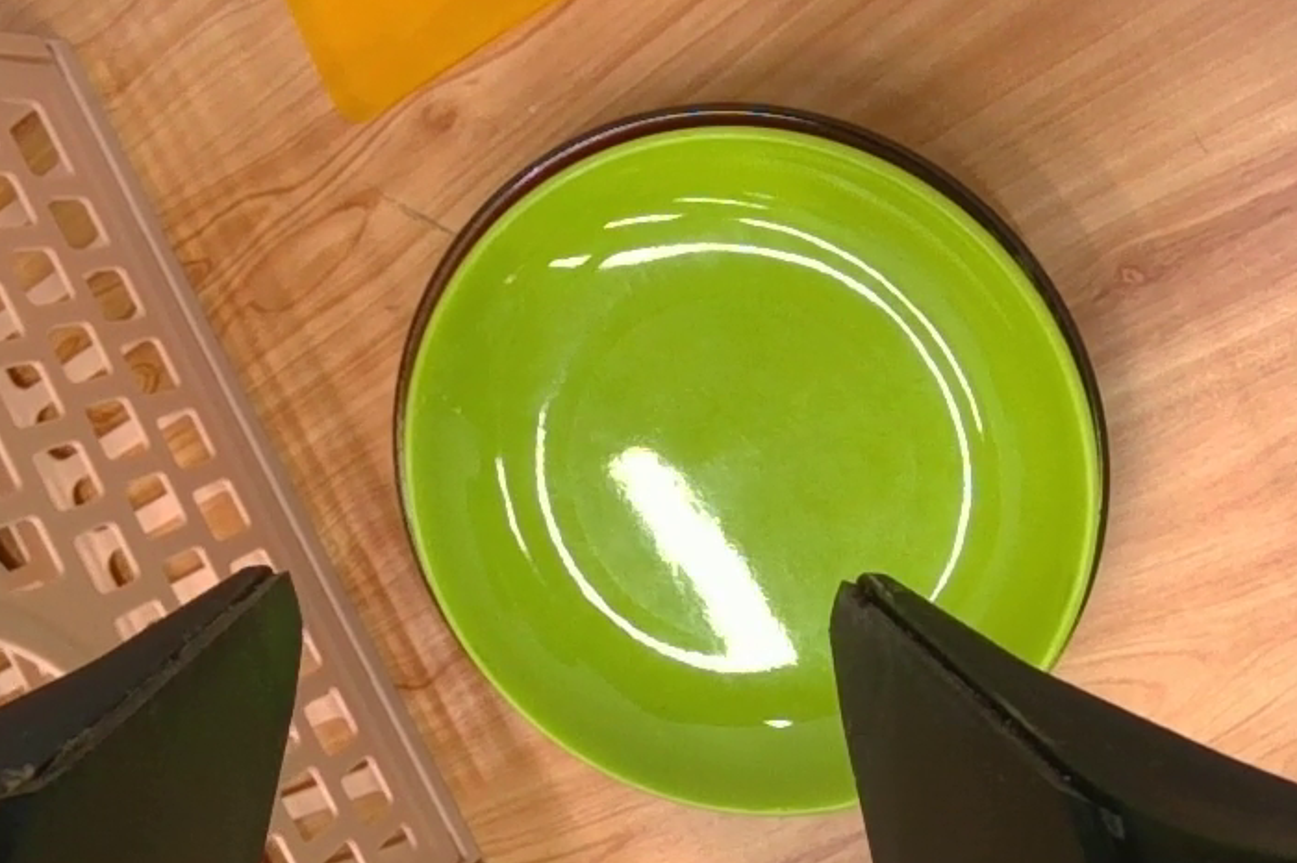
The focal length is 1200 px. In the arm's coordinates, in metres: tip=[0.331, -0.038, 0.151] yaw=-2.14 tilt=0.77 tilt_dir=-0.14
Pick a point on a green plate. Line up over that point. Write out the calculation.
Green plate: pixel (751, 458)
Spot straight below the gripper: (779, 423)
Error right in the picture ≈ -0.006 m
Error up in the picture ≈ -0.009 m
Picture right, in the arm's axes = (cos(yaw), sin(yaw)) = (cos(-2.14), sin(-2.14)) = (-0.539, -0.842)
Picture up, in the arm's axes = (-sin(yaw), cos(yaw)) = (0.842, -0.539)
Move = error right × picture right + error up × picture up = -0.006 × (-0.539, -0.842) + (-0.009) × (0.842, -0.539) = (-0.004, 0.010) m
Goal = tip + move = (0.331, -0.038) + (-0.004, 0.010) = (0.327, -0.028) m
Distance to move = √((-0.004)² + 0.010²) = 0.011 m
Lined up before moving (within 0.02 m)? 0.011 < 0.02, so yes
